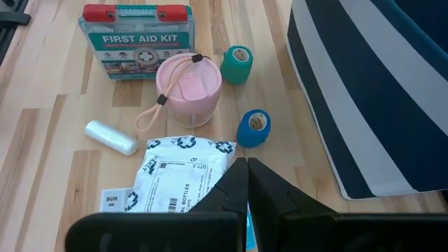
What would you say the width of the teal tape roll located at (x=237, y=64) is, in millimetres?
51
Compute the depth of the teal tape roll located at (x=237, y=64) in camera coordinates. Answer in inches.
15
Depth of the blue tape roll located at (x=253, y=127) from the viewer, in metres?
0.35
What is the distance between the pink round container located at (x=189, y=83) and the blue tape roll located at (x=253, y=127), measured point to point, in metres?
0.12
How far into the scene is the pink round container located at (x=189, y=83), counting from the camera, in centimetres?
31
